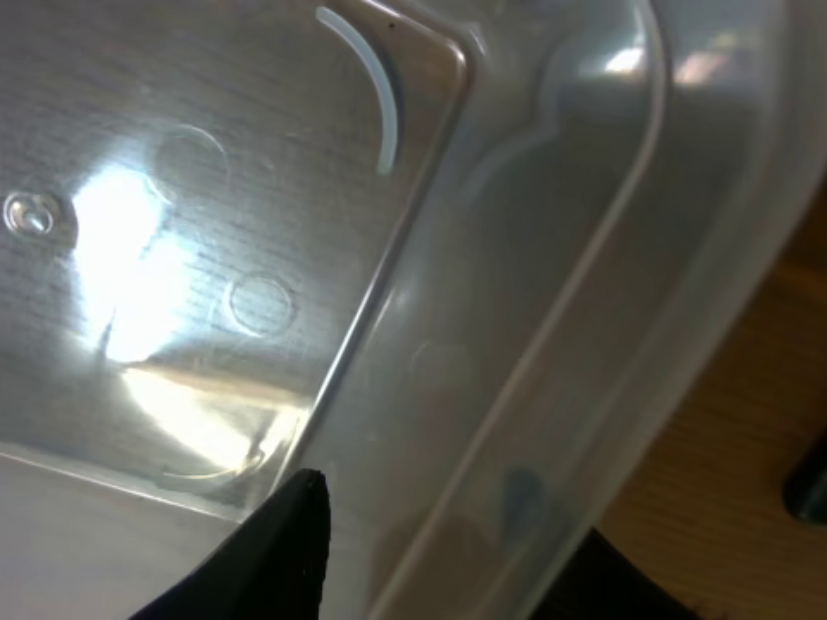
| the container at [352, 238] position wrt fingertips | Left by 1.4 centimetres, up by 2.7 centimetres, forward by 6.8 centimetres. |
